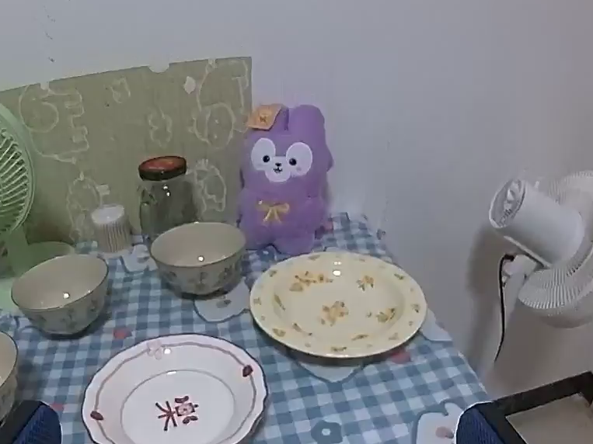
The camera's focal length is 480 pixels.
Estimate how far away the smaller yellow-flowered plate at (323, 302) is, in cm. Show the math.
Actual size ≈ 20.3 cm
Edges: (250, 305), (426, 305)
Apparent size = 426 − 250 = 176 px
Distance from the camera = focal length × actual size ÷ apparent size = 480 × 20.3 ÷ 176 = 55.4 cm
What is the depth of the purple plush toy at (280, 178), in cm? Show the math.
Actual size ≈ 12.2 cm
Edges: (242, 175), (326, 182)
Apparent size = √((326 − 242)² + (182 − 175)²) = 84 px
Distance from the camera = focal length × actual size ÷ apparent size = 480 × 12.2 ÷ 84 = 69.7 cm
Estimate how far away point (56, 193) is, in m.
0.732
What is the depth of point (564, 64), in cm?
72.6
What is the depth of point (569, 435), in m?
1.148
